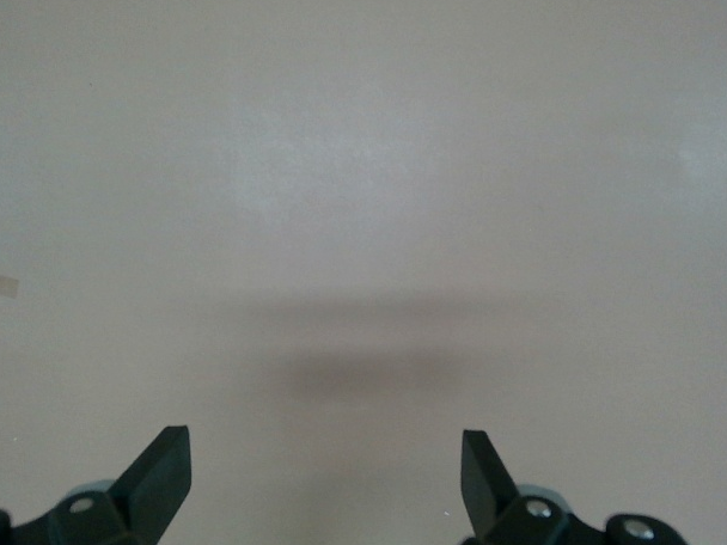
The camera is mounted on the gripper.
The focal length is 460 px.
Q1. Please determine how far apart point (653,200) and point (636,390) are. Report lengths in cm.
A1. The distance is about 25 centimeters.

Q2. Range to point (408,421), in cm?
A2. Roughly 59 centimeters.

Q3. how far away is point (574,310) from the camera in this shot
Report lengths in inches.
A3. Point (574,310) sits about 23 inches away.

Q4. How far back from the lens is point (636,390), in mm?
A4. Its depth is about 602 millimeters.

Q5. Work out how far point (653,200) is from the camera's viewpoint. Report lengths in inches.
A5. About 23 inches from the camera.

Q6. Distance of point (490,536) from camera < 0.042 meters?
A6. No.

